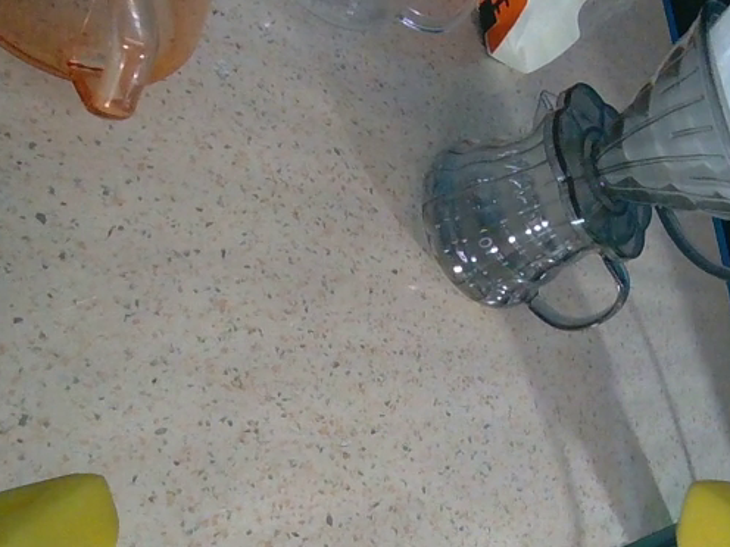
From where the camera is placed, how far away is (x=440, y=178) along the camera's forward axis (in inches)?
13.12

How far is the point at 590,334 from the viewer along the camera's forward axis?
0.45m

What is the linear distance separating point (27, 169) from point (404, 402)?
0.20 metres

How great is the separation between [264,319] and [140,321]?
5.6 cm

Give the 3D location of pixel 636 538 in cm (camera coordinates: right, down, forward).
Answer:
(20.6, 20.2, 41.5)

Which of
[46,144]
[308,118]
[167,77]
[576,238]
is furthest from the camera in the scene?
[308,118]

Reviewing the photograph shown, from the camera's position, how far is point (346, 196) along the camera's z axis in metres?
0.32

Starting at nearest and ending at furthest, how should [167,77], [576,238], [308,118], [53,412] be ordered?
[53,412] → [167,77] → [576,238] → [308,118]

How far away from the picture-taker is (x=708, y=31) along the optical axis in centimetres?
22.4

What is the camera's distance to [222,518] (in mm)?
231

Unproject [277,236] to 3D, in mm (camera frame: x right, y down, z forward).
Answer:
(-43, -18, 284)

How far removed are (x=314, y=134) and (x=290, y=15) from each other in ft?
0.23

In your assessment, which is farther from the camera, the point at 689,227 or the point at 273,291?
the point at 689,227

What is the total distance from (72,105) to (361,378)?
178 mm

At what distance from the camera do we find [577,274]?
45.5cm

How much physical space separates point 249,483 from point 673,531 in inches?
15.36

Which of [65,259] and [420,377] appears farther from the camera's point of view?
[420,377]

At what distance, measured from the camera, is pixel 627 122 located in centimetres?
26.8

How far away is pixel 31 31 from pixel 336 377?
194 millimetres

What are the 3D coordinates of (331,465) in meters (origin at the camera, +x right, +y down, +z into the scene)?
(-0.016, 0.091, 0.269)

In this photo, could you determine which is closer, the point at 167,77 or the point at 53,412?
the point at 53,412

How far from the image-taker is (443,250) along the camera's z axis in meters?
0.33

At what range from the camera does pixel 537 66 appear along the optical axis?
47.4 centimetres
